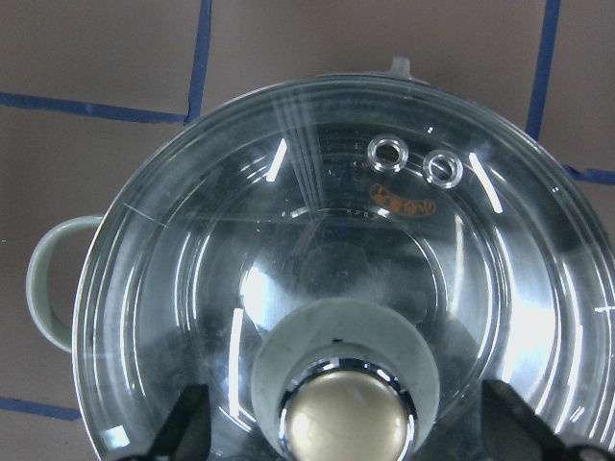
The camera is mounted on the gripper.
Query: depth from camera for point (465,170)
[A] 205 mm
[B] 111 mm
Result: [A]
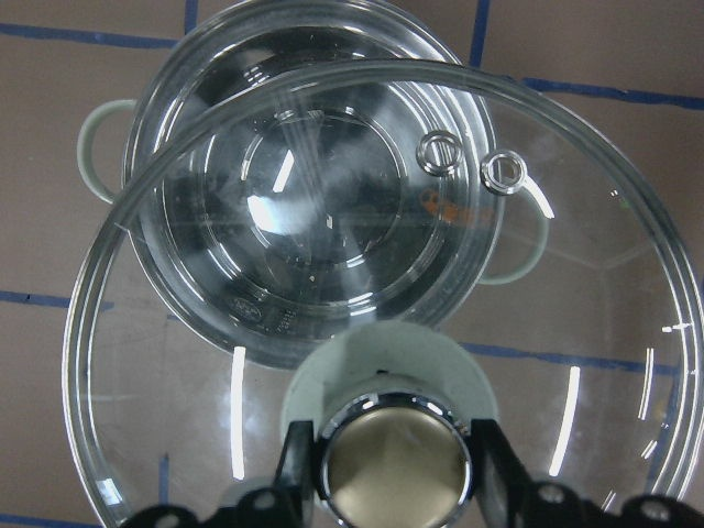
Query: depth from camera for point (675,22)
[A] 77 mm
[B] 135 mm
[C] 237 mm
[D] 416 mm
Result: [D]
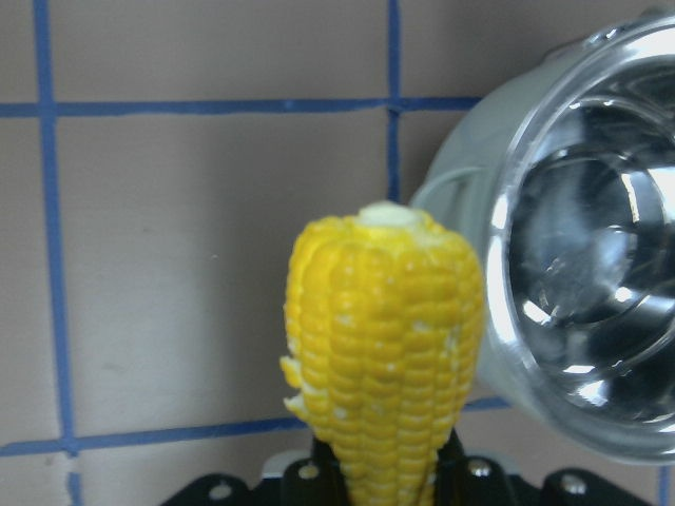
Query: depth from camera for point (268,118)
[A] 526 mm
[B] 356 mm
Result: [B]
